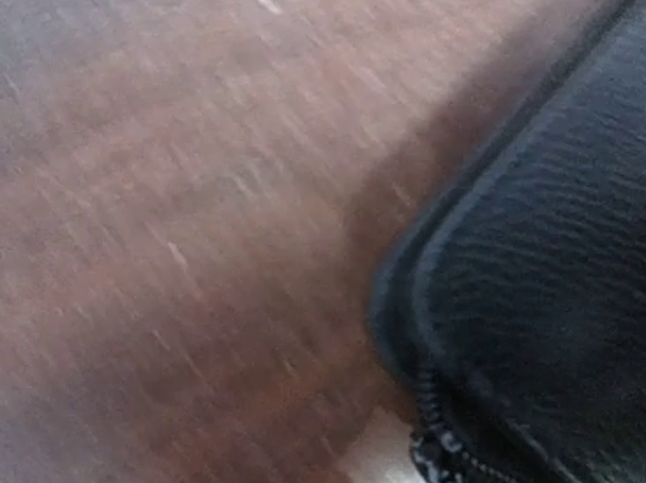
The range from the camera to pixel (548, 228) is 10.8 centimeters.
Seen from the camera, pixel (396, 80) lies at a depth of 11.2 centimeters.
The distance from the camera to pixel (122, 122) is 10.4 centimeters.
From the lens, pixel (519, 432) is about 10.0 centimeters away.
